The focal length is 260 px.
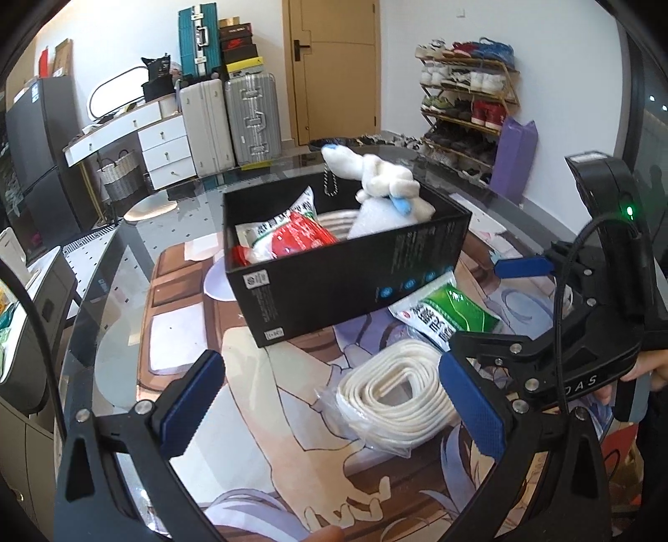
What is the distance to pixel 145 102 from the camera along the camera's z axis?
1.046 m

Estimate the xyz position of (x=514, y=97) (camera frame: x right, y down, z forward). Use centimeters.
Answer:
(102.1, -100.4, 87.8)

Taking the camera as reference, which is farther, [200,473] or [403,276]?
[403,276]

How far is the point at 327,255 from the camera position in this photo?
0.141m

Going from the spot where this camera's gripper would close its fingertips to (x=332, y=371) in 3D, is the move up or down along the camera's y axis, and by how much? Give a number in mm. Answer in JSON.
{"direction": "down", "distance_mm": 27}

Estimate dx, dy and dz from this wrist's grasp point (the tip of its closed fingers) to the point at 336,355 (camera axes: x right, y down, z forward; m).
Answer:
(0.004, 0.018, 0.038)

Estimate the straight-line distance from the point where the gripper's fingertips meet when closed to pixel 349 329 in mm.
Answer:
55

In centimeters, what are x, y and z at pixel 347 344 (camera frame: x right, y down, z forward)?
(1.1, 4.7, 17.5)

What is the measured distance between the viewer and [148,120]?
1.101 metres

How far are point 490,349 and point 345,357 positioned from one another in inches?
3.70

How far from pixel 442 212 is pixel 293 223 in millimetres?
122

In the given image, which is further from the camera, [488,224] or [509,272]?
[488,224]

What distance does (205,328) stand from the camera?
184 millimetres

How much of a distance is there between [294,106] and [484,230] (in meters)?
2.182

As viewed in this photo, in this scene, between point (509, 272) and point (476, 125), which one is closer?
point (509, 272)

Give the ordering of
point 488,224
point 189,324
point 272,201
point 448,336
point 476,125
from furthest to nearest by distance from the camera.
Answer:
point 476,125
point 488,224
point 272,201
point 189,324
point 448,336

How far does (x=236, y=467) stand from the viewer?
0.359 ft

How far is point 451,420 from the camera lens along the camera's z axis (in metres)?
0.126

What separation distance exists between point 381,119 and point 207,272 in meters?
2.586

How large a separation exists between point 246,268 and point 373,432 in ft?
0.344

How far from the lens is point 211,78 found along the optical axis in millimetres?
1150

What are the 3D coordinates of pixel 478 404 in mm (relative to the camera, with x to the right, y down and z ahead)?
(50, 44, 69)

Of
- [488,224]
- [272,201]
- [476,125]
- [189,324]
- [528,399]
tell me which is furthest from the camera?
[476,125]

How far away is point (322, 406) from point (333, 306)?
0.066m

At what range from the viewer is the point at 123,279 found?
0.787ft

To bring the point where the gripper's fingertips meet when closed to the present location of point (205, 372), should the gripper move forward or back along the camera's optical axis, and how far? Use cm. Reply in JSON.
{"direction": "back", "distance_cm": 4.4}

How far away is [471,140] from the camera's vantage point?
1.261 meters
